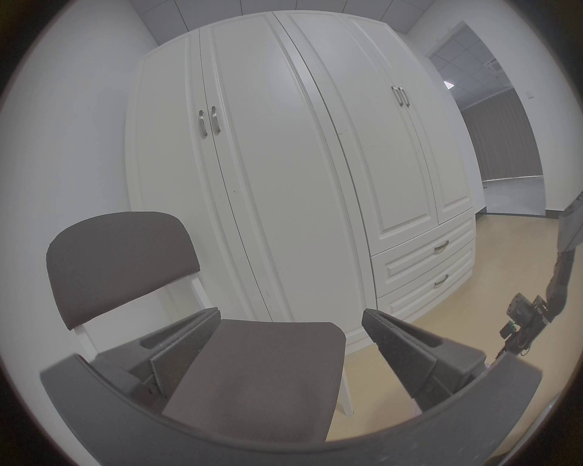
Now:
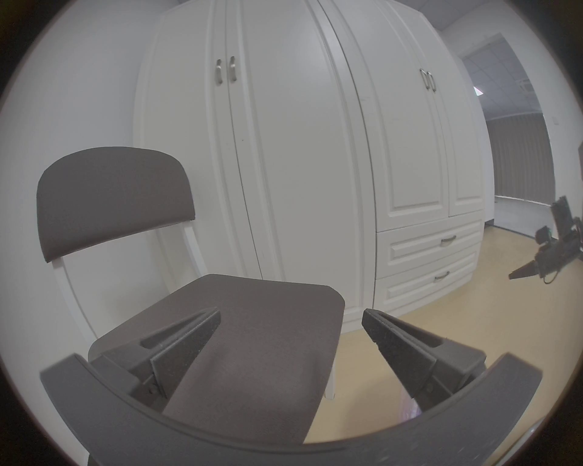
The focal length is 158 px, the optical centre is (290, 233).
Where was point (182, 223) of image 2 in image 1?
[188, 276]
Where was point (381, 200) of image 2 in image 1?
[370, 227]
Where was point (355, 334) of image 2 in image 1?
[365, 351]
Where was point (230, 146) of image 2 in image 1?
[223, 199]
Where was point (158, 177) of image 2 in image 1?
[160, 238]
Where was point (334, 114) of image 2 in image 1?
[315, 154]
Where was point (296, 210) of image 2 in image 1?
[292, 250]
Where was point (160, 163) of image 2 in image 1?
[160, 224]
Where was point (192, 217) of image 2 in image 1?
[197, 269]
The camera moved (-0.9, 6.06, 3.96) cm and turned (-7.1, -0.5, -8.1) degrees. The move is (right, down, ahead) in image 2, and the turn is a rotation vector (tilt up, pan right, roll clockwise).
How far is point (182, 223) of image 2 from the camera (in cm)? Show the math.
In image 1: (188, 276)
Lens distortion: too large to triangulate
Depth: about 37.8 cm
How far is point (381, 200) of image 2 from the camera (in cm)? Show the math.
In image 1: (370, 227)
Lens distortion: too large to triangulate
Depth: about 46.4 cm
